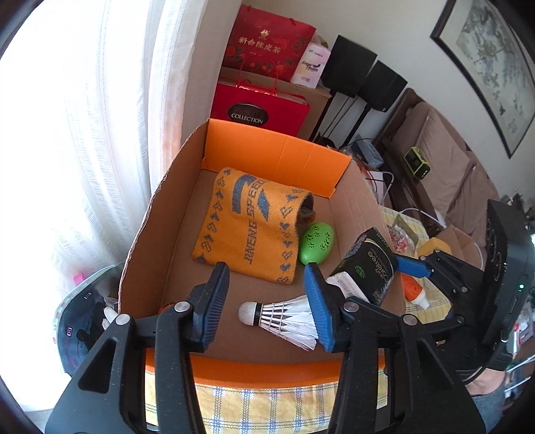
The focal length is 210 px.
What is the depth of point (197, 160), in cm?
28.7
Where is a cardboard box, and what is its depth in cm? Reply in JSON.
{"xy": [316, 97], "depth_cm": 58.8}
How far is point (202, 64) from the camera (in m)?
0.298
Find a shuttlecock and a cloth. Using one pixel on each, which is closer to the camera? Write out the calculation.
Shuttlecock: at (288, 320), depth ≈ 17.5 cm
Cloth: at (249, 231), depth ≈ 26.3 cm
Depths: 17.5 < 26.3
Closer: shuttlecock
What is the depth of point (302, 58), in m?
0.517
